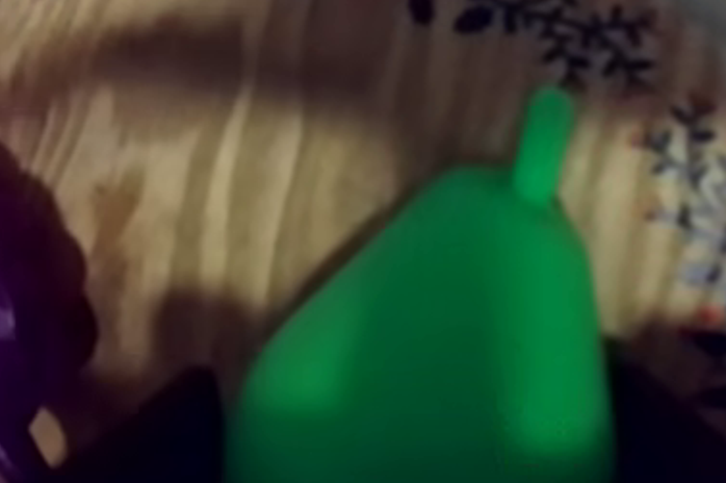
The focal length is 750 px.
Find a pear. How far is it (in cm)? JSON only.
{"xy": [418, 466], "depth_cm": 9.5}
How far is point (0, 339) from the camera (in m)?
0.12
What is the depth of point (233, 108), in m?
0.14
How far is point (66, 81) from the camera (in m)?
0.15
